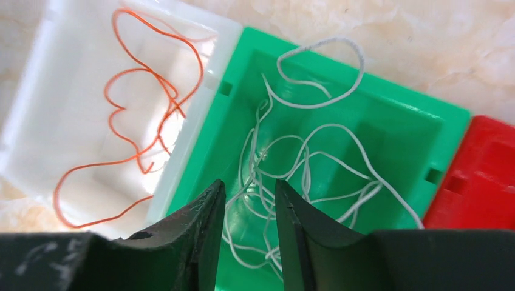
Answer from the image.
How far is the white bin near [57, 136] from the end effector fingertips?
around 15.1 cm

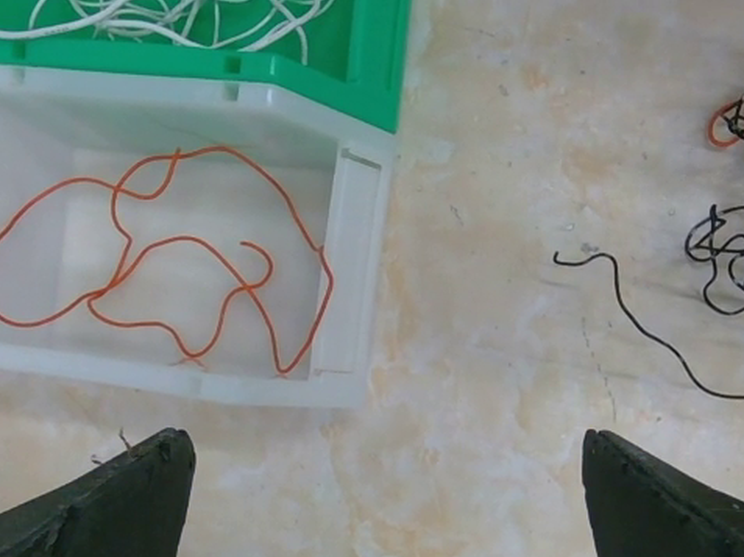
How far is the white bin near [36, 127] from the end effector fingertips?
around 25.1 cm

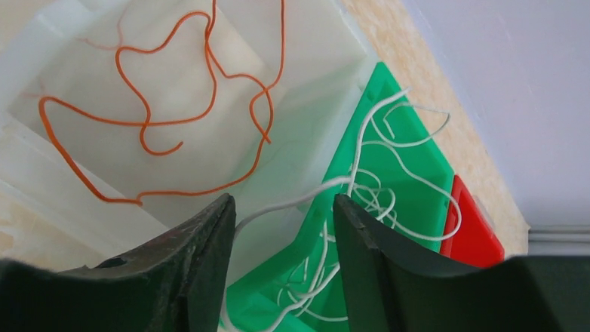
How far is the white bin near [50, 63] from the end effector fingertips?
around 10.0 cm

